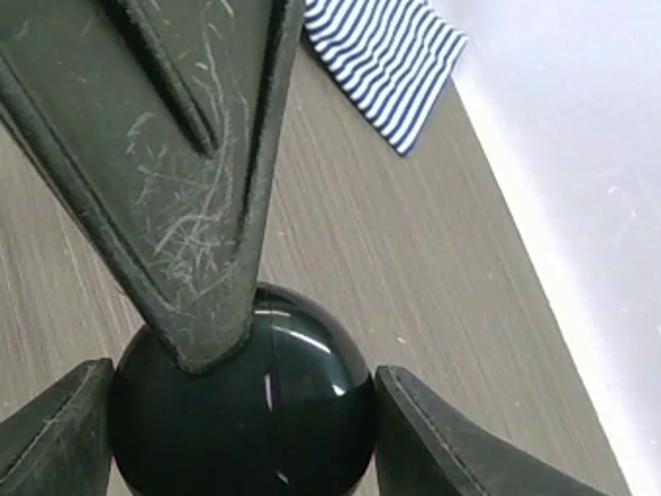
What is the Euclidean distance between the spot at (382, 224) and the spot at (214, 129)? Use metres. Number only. 0.450
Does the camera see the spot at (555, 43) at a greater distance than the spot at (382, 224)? yes
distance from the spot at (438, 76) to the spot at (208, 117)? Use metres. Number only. 0.605
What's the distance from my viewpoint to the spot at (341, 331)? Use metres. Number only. 0.141
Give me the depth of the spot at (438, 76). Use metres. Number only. 0.704
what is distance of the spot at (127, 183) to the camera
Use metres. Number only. 0.120
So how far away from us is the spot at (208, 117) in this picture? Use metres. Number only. 0.124
